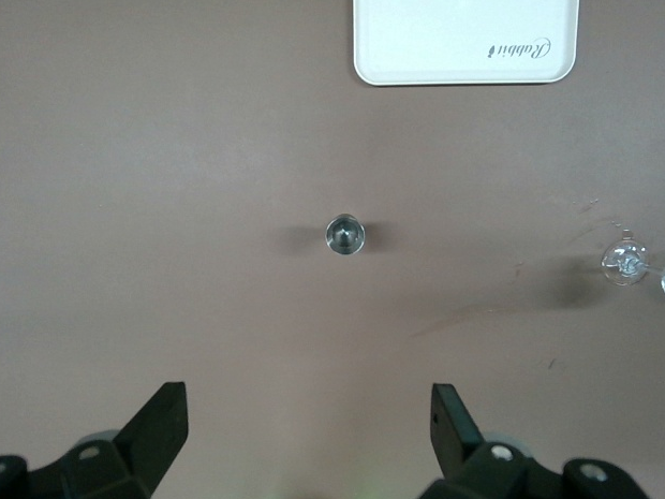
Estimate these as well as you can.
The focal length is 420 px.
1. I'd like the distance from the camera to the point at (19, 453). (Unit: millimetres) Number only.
688
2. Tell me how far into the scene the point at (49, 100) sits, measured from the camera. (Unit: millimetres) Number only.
607
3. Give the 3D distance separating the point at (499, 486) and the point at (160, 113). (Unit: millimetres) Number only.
641
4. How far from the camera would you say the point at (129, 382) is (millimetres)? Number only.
667
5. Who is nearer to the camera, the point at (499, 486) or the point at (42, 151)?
point at (499, 486)
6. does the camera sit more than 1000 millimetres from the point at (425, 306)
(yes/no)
no
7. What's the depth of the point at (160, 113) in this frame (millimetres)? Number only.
606
